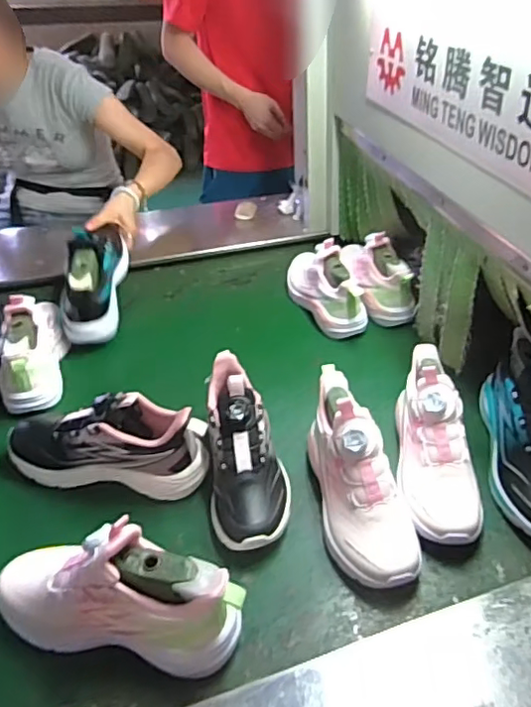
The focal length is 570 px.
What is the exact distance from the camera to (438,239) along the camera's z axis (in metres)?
0.74

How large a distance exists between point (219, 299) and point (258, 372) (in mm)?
210

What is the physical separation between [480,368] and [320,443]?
0.872ft

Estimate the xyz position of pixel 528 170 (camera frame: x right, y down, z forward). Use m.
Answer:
(0.262, -0.183, 0.524)

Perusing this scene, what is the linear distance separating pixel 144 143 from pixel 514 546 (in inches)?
39.97

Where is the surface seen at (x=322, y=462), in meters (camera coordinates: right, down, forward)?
(0.069, 0.126, 0.685)

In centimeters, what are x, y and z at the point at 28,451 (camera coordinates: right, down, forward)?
(-28.4, 11.4, 74.3)

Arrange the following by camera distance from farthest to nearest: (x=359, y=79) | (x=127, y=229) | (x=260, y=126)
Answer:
(x=260, y=126)
(x=127, y=229)
(x=359, y=79)

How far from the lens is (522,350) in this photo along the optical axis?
685 mm

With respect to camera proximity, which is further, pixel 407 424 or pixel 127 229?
pixel 127 229

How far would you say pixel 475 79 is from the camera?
0.57 meters

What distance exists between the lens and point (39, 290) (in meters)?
1.10

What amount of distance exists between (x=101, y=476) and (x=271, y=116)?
943mm

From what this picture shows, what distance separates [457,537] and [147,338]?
57.9cm

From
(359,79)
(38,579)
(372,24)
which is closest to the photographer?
(38,579)

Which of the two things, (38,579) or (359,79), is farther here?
(359,79)

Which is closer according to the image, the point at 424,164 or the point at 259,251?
the point at 424,164

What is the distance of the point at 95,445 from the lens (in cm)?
68.7

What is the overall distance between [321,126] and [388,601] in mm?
792

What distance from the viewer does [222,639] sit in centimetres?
56.5

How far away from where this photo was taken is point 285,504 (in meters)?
0.68

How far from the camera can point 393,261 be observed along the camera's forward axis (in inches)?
35.17

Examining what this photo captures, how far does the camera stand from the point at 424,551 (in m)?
0.63
